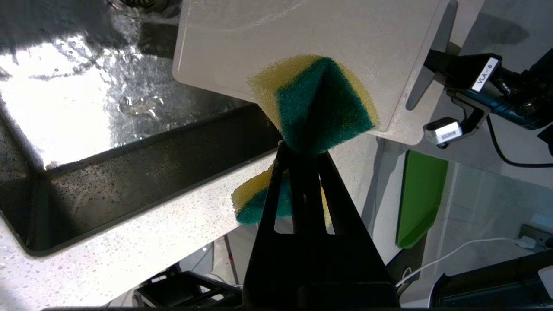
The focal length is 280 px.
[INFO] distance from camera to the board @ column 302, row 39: 35cm
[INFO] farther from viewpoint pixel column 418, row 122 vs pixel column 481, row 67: Pixel column 418, row 122
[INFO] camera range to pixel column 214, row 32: 35cm
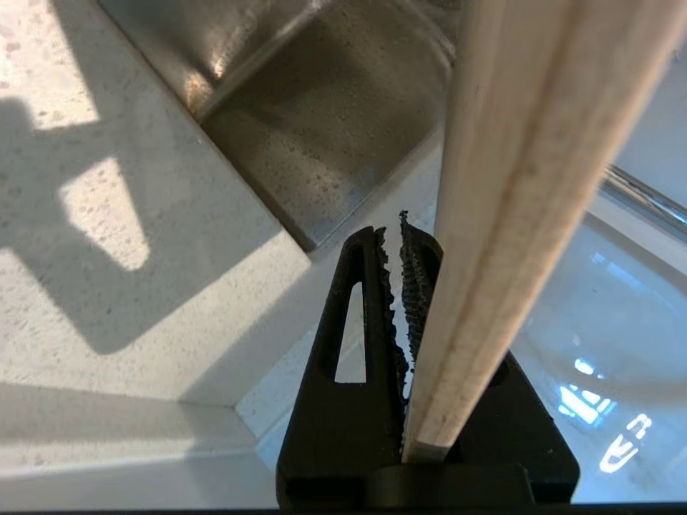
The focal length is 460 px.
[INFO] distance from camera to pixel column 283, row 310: 41cm
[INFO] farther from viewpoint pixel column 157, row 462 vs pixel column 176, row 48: Pixel column 176, row 48
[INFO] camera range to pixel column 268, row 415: 46cm
